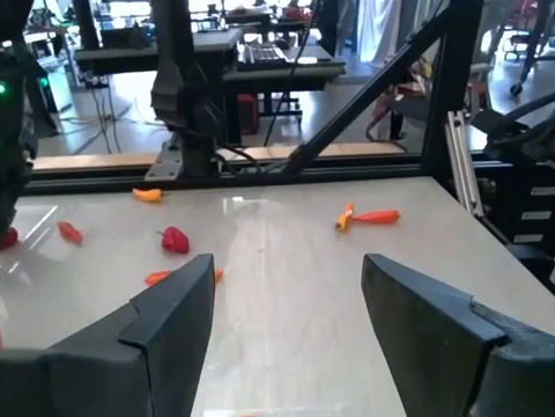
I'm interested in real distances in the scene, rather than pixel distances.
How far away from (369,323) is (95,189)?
452mm

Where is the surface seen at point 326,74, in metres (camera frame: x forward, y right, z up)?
(1.124, 0.144, 0.397)

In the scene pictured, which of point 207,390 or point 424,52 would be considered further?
point 424,52

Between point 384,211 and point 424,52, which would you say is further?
point 424,52

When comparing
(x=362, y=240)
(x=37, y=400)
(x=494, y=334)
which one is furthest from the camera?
(x=362, y=240)

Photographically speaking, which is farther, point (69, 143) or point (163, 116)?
point (69, 143)

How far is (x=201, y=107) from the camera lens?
0.523 meters

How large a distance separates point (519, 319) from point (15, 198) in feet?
1.622

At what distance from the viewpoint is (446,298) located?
78 mm

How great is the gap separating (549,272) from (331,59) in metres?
0.931

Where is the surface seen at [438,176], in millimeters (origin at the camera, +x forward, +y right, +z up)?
(576, 241, 48)

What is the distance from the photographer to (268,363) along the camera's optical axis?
0.962 feet

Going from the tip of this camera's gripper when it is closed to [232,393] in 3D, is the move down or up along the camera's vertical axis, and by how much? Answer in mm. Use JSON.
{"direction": "down", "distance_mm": 115}

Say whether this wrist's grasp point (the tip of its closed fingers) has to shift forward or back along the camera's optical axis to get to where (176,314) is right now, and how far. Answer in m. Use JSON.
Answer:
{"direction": "back", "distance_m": 0.040}

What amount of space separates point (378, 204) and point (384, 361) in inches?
10.19

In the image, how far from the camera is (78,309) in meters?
0.346

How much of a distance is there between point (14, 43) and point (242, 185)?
32.8 centimetres

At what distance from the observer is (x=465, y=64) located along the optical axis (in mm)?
521

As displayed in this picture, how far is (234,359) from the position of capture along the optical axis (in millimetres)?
297

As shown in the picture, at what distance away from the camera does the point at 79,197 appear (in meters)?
0.553

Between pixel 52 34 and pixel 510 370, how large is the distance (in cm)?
513.1

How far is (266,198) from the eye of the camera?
536 millimetres

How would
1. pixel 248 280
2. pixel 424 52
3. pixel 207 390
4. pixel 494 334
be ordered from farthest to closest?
1. pixel 424 52
2. pixel 248 280
3. pixel 207 390
4. pixel 494 334

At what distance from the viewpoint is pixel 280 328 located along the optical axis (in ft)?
1.065

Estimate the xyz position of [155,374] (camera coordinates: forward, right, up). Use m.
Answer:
(0.061, -0.020, -0.028)

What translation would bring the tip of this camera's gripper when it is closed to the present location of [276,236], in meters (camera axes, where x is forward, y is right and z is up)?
(0.340, -0.005, -0.014)

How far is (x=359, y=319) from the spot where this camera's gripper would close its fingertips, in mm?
246
